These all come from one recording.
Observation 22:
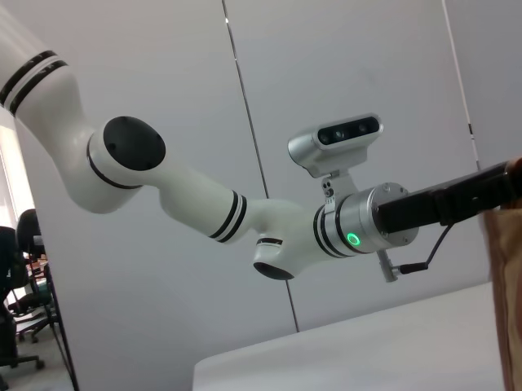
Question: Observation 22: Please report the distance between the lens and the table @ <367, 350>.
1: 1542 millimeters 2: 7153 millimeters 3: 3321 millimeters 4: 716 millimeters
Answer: 4

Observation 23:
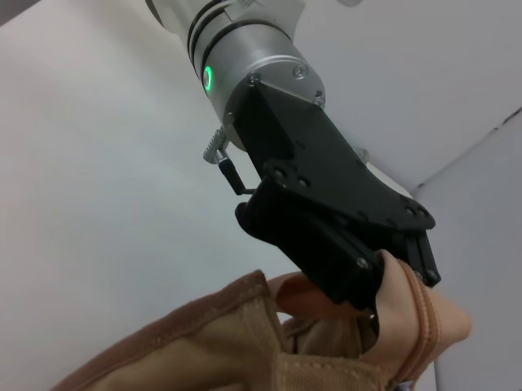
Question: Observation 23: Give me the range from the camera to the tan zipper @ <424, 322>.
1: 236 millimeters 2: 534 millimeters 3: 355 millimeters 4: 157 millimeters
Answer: 4

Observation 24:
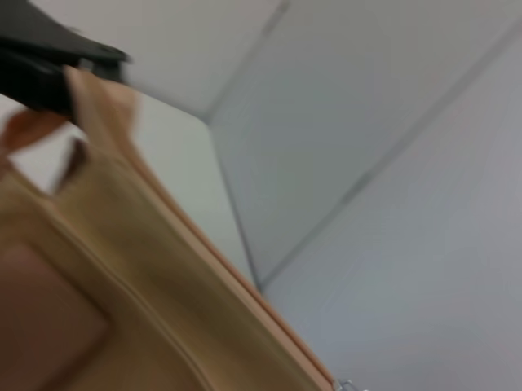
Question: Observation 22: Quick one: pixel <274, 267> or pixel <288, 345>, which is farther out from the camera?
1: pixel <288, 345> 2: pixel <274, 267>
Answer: 1

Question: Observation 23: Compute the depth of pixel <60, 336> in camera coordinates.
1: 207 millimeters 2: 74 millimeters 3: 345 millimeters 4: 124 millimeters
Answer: 3

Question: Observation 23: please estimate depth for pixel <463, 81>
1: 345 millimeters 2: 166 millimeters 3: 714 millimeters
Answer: 3

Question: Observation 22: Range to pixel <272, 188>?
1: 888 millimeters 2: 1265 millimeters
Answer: 1

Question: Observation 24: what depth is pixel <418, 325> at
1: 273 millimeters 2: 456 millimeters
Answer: 2

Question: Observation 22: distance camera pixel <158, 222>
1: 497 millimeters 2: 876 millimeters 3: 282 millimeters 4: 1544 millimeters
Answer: 2

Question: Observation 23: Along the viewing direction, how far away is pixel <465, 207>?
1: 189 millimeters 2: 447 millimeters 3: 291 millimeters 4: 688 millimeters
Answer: 4

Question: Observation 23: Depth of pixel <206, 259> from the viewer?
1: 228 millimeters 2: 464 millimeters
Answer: 2

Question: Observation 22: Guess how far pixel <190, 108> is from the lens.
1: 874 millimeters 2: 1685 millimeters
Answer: 1

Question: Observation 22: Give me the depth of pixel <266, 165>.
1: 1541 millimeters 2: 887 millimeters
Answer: 2

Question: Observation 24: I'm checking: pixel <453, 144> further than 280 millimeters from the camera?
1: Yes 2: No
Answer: 1

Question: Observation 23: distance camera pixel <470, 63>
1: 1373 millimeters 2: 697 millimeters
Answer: 2

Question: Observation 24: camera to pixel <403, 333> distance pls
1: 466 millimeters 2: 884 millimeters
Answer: 1

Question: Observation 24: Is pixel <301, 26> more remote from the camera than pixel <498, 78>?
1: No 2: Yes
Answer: 2

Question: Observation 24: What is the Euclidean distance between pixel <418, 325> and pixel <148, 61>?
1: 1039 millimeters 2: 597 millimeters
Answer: 2

